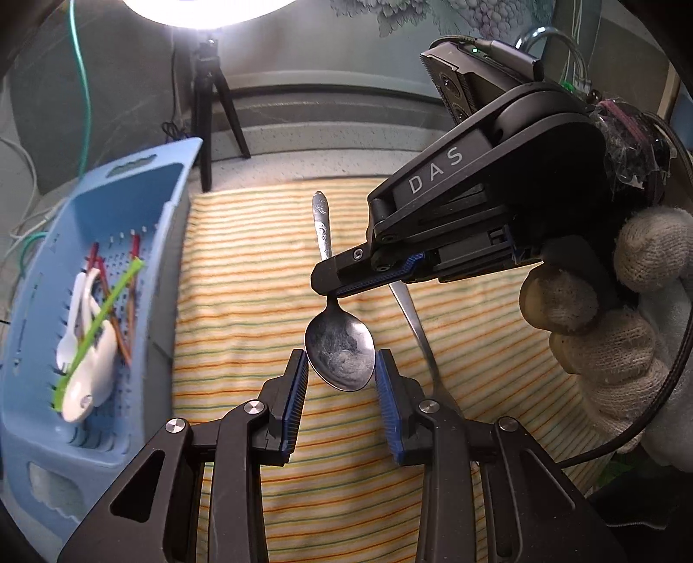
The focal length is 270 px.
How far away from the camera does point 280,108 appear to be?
0.34m

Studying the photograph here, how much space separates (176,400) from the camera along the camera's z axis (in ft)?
0.45

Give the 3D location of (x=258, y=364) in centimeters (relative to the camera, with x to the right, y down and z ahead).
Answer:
(-5.3, 4.8, 15.8)

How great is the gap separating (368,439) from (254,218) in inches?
8.19

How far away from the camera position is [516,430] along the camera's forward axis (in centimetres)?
6.0

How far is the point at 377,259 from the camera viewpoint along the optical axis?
0.11m

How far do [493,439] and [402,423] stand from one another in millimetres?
30

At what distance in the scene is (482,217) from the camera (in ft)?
0.27

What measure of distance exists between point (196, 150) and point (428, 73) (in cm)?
44.5

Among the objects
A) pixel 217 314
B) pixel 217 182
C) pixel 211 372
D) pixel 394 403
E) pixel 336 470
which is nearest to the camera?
pixel 394 403

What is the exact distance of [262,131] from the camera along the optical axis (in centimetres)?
35.1

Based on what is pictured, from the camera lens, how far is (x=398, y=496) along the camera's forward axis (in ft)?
0.38

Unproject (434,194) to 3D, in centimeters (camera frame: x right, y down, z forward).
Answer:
(2.7, -2.7, 7.1)

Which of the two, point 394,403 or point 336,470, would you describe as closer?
point 394,403

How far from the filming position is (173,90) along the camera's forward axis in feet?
0.81

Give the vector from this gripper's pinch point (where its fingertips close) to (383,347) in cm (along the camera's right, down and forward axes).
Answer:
(2.8, 0.5, 4.7)

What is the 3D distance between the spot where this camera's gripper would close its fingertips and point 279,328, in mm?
62

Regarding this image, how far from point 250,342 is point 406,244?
11.9cm

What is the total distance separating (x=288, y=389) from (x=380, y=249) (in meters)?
0.06

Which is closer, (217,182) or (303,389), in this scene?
(303,389)

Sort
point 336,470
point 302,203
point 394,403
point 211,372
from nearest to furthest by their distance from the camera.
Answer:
1. point 394,403
2. point 336,470
3. point 211,372
4. point 302,203

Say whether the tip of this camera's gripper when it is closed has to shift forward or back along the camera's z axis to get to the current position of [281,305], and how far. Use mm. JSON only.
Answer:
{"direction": "forward", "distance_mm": 56}

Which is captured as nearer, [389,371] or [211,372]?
[389,371]

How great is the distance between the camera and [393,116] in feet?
1.28

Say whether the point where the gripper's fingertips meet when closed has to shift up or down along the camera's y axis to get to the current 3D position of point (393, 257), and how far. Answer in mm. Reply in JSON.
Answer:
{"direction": "up", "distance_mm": 47}

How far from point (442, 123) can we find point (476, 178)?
482mm

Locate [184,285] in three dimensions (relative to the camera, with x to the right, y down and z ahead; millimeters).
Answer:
(-124, -2, 185)
